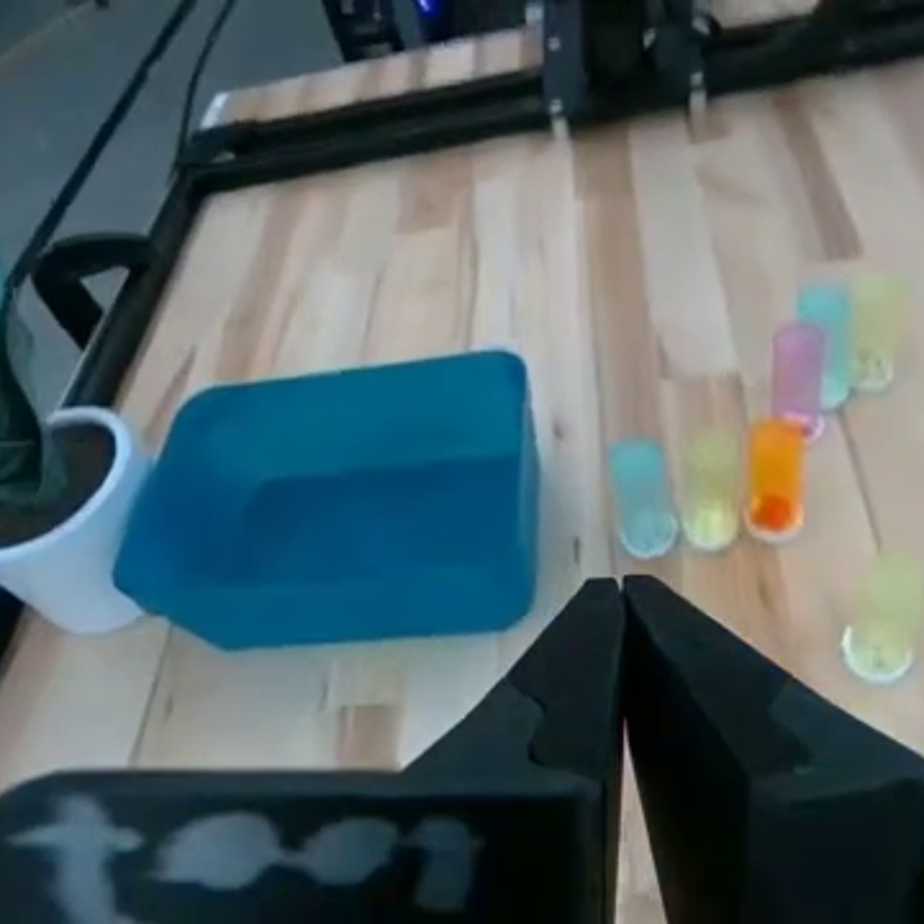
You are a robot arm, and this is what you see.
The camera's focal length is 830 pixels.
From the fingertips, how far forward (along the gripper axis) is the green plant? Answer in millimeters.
266 mm
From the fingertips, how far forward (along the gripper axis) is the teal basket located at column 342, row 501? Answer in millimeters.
320 mm
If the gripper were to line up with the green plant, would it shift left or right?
left
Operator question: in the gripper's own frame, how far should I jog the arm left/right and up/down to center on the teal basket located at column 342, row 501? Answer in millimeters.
left by 125 mm, down by 114 mm
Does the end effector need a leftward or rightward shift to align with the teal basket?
left
